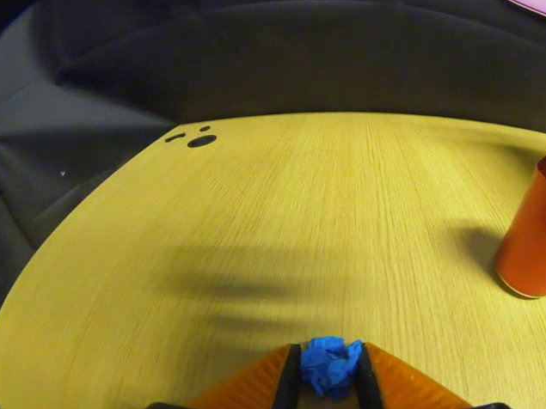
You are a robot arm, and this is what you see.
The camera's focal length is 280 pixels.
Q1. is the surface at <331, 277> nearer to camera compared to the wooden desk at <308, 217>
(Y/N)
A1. Y

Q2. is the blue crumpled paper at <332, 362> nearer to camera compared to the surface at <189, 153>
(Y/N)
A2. Y

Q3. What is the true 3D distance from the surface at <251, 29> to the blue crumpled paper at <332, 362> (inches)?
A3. Approximately 19.1 inches.

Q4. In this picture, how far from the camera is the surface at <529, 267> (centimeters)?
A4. About 11.6 centimeters from the camera.

